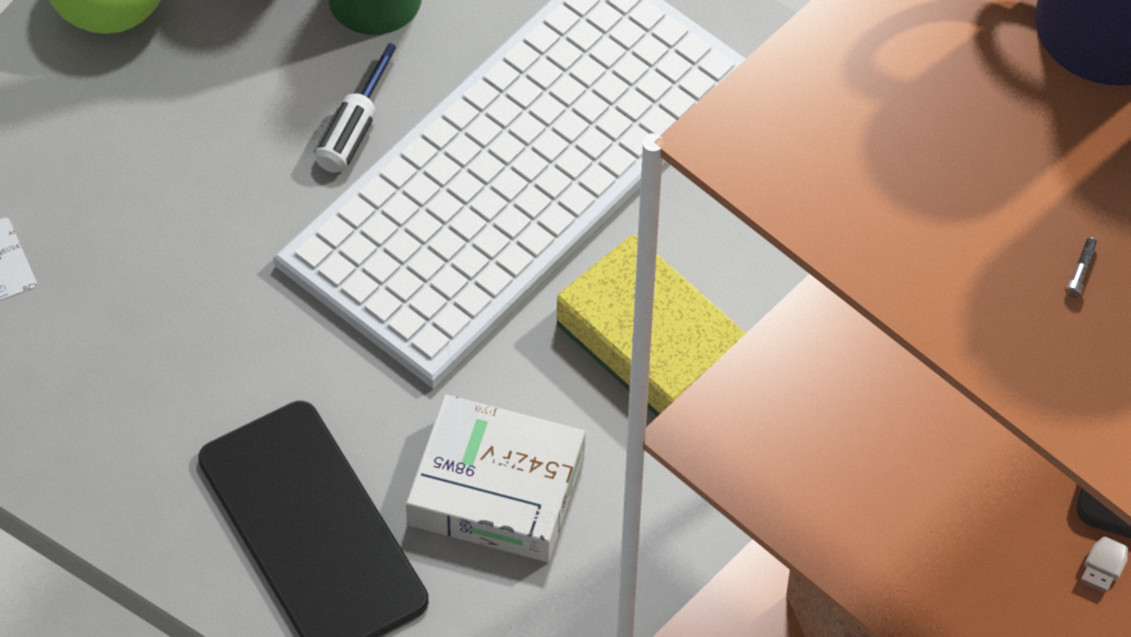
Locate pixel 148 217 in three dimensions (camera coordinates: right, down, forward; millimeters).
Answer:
(-255, -62, 2239)

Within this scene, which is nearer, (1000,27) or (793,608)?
(1000,27)

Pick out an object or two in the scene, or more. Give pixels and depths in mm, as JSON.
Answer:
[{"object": "plug", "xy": [1104, 564], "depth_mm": 1806}, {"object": "keyboard", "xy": [504, 177], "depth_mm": 2237}]

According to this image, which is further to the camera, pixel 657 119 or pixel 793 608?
pixel 657 119

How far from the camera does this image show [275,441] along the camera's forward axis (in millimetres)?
2151

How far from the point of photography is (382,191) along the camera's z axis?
7.317 feet

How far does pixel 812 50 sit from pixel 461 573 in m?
0.572

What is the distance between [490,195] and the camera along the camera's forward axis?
2230 mm

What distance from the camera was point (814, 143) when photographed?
1617 millimetres

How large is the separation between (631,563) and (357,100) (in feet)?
1.411

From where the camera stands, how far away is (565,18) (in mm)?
2297

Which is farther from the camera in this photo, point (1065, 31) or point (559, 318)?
point (559, 318)

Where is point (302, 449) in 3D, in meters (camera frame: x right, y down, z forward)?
(-0.154, 0.077, 2.149)

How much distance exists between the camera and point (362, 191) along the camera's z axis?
2.230 m

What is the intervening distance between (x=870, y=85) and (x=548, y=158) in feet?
2.063

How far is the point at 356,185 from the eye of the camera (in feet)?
7.336

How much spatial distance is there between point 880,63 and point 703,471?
0.286 m

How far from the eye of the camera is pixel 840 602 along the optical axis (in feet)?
5.915
